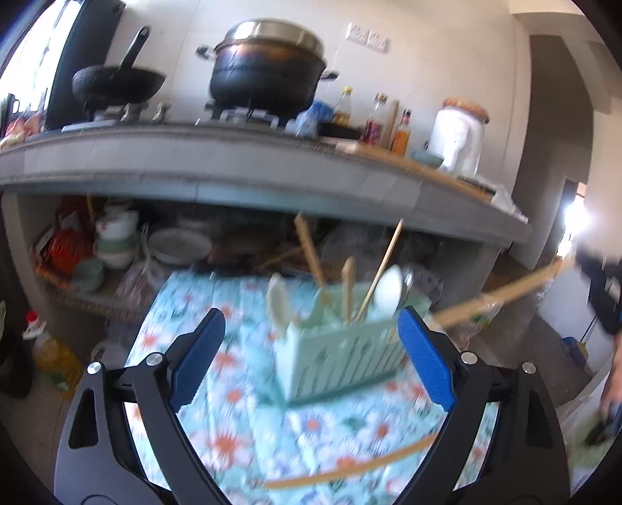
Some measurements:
The camera's distance to the big black pot at (268, 78) comes out to 39.0 cm.
The distance from the camera to pixel (165, 83) exceeds that to the counter held stacked bowls at (116, 241) by 9.4 cm.
Looking through the camera, pixel (110, 262) is about 49.7 cm away.
In camera coordinates, pixel (224, 119) has a depth of 51.3 cm.
The camera is separated from pixel (284, 269) by 59.8 cm.
From where the picture was taken, pixel (257, 194) is about 37.0 cm away.
Of pixel (217, 272) and pixel (316, 430), the shallower in depth is pixel (316, 430).
